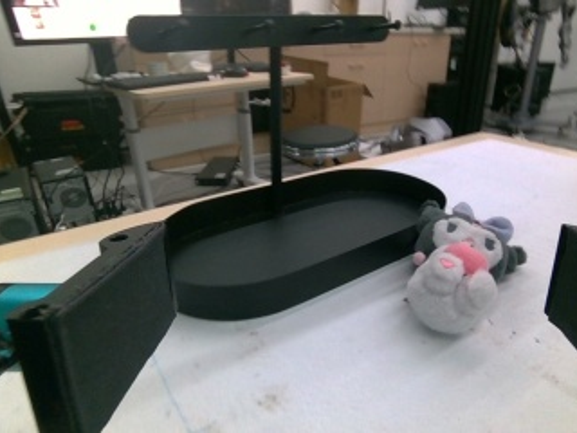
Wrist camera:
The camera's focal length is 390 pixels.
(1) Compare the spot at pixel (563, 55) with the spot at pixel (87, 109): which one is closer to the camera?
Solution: The spot at pixel (87, 109)
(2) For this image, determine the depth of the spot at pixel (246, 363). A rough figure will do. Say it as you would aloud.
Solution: Twenty-four centimetres
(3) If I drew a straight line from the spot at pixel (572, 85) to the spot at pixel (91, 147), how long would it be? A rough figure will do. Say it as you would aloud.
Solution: Four hundred fifty-four centimetres
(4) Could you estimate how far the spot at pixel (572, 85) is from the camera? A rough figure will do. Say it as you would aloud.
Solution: Three hundred eighty-seven centimetres
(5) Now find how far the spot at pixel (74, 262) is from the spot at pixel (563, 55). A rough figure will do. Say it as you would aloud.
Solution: Three hundred eighty-seven centimetres
